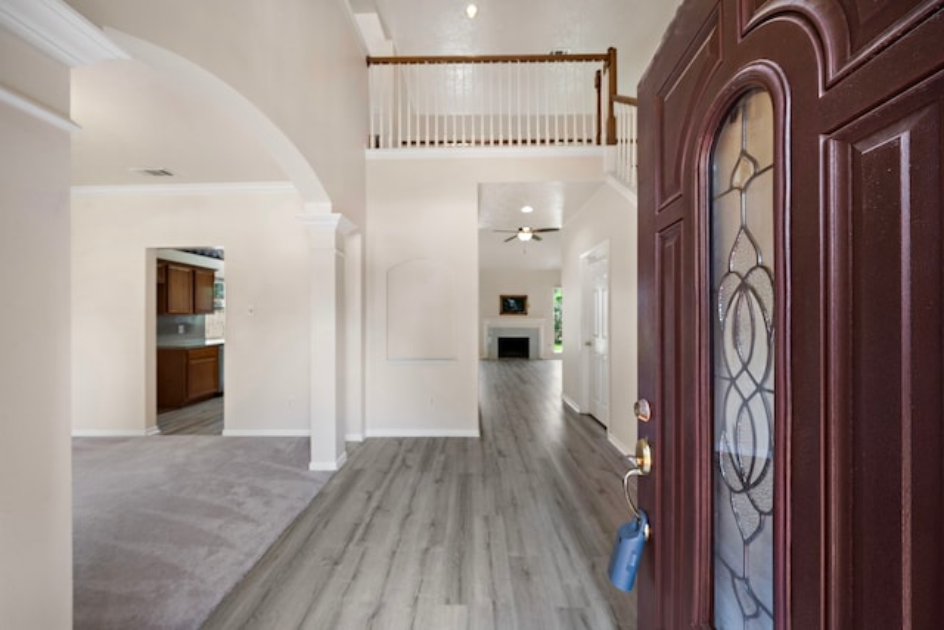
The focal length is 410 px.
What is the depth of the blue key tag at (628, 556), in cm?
108.1
